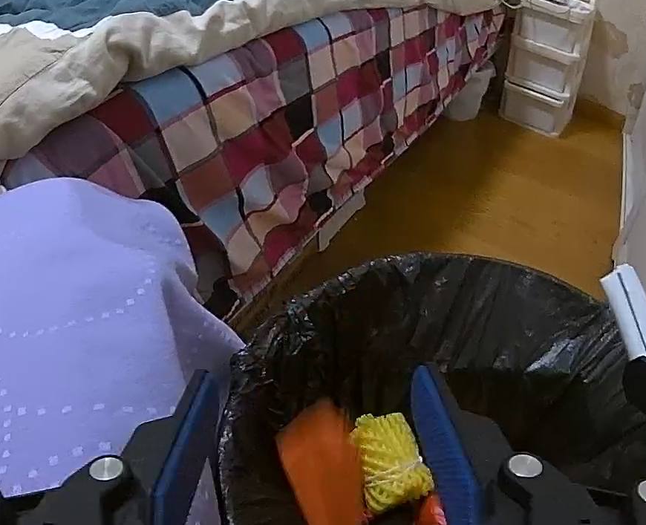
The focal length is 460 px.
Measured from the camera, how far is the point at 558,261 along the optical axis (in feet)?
3.628

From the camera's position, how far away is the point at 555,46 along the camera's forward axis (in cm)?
135.5

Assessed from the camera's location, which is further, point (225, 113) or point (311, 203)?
point (311, 203)

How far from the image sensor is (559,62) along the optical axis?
1.382 m

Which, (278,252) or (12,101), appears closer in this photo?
(12,101)

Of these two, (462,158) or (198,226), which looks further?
(462,158)

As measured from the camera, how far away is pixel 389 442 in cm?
29.3

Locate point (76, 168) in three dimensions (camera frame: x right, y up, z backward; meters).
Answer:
(-0.222, 0.085, -0.363)

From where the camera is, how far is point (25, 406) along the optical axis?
0.139 meters

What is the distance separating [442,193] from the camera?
4.263 feet

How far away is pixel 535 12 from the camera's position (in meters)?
1.316

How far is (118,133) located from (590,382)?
44.3 cm

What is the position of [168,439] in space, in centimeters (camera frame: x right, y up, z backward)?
(-3.2, -3.7, -8.7)

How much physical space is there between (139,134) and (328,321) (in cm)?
27.8

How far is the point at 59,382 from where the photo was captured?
14.9 cm

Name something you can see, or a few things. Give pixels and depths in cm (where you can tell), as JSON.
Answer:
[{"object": "yellow foam net", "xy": [393, 462]}, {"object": "black bag", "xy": [382, 272], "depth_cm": 29.5}, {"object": "checked blanket", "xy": [308, 116], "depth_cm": 65.4}]

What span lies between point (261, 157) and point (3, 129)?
0.345 m

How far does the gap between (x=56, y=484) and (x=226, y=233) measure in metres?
0.466
